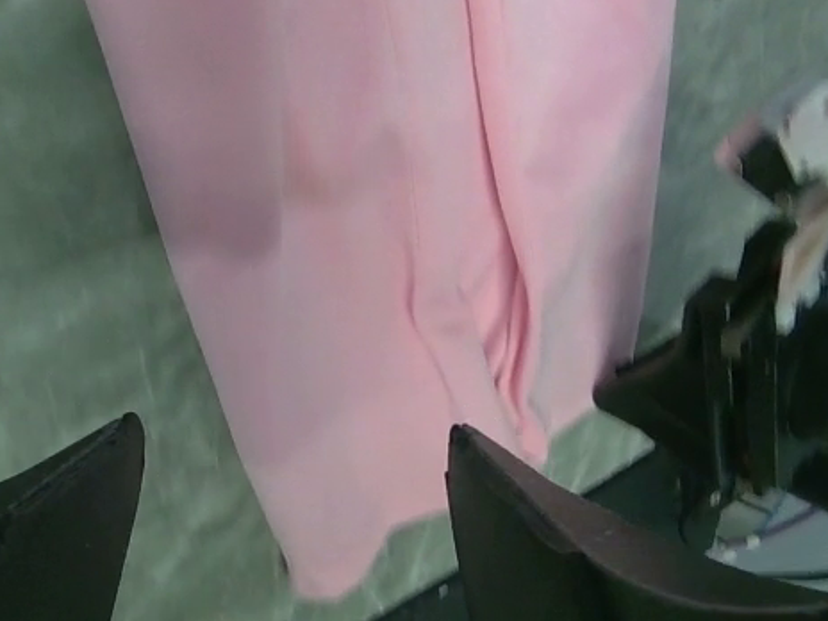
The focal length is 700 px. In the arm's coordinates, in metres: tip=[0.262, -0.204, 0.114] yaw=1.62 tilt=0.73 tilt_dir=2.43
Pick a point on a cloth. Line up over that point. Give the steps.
Cloth: pixel (397, 122)
Spot straight below the gripper: (142, 306)
Offset right in the image ≈ 0.098 m
Offset up in the image ≈ 0.055 m
Image right, in the arm's axes = (cos(yaw), sin(yaw)) = (cos(1.62), sin(1.62)) = (-0.049, 0.999)
Image up, in the arm's axes = (-sin(yaw), cos(yaw)) = (-0.999, -0.049)
Move = offset right · image right + offset up · image up = 0.098 · (-0.049, 0.999) + 0.055 · (-0.999, -0.049) = (-0.060, 0.095) m
New position = tip + move = (0.262, -0.204) + (-0.060, 0.095) = (0.202, -0.109) m
Length of the move = √((-0.060)² + 0.095²) = 0.112 m
Lined up to begin with (within 0.02 m)? 0.112 ≥ 0.02, so no
